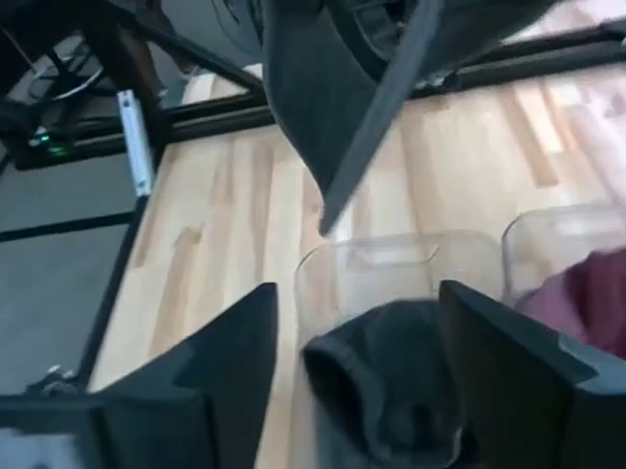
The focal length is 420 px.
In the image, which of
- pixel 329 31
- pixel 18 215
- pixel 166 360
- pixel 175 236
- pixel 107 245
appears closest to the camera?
pixel 166 360

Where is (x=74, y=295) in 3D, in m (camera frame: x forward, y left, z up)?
(1.700, 0.939, -0.239)

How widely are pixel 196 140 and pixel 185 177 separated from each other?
0.087 meters

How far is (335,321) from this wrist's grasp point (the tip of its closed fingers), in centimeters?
34.0

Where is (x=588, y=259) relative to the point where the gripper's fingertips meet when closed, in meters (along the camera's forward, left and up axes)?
(0.236, -0.216, -0.003)

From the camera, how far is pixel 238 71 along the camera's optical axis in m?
0.608

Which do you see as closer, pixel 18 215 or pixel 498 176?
pixel 498 176

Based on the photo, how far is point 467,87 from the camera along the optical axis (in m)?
0.617

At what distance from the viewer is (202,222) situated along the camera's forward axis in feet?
1.891

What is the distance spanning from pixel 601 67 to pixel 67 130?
2.840ft

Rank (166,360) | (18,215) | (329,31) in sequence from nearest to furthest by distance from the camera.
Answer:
(166,360)
(329,31)
(18,215)

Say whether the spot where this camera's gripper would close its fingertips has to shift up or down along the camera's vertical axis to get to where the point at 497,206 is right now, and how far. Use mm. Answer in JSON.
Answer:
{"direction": "up", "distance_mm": 50}

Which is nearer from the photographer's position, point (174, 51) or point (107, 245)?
point (174, 51)

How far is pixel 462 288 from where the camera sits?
99mm

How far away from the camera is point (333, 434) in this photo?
32.7cm

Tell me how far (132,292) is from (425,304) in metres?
0.354

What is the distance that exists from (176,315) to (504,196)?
15.90 inches

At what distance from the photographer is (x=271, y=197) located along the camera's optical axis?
57.5 cm

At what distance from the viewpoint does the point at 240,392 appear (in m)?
0.073

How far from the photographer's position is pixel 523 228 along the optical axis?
17.92 inches

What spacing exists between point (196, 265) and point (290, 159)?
20.1 centimetres

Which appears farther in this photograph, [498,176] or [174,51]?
[174,51]

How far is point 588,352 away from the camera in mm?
67

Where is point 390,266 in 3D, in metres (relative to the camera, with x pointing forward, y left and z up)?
(0.465, -0.086, -0.035)

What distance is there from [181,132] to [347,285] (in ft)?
1.331

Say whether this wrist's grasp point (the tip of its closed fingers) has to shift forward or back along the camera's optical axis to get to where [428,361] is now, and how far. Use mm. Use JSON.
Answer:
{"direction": "forward", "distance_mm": 263}

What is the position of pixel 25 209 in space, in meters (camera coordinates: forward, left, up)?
(2.132, 1.422, 0.126)
